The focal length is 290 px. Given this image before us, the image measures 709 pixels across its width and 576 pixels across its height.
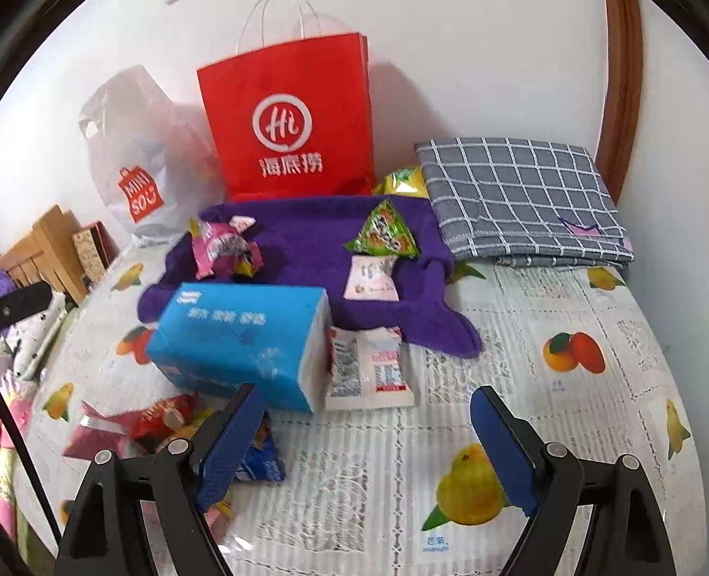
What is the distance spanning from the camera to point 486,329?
261mm

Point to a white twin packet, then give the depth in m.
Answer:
(368,366), 0.221 m

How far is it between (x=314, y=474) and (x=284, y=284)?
0.209m

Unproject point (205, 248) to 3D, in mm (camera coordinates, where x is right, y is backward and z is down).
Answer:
(-162, -286, -45)

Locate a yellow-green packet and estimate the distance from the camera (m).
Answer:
(404,181), 0.406 m

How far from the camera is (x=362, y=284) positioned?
0.970ft

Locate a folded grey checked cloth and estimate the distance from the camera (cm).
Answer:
[522, 199], 36.2 cm

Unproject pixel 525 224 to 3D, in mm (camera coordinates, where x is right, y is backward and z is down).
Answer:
(224, -334, -88)

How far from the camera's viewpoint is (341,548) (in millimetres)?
135

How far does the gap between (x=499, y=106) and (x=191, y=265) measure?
0.550 meters

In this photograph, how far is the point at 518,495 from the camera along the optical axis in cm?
5.6

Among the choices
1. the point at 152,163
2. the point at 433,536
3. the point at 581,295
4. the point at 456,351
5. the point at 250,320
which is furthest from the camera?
the point at 152,163

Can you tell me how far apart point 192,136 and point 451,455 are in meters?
0.544

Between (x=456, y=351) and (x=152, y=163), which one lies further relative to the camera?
(x=152, y=163)

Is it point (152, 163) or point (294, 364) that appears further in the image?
point (152, 163)

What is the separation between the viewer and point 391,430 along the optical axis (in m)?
0.202

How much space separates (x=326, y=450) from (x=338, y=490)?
33mm

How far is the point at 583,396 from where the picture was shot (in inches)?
7.52

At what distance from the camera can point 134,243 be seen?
46.2cm

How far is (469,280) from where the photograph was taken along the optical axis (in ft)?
1.012
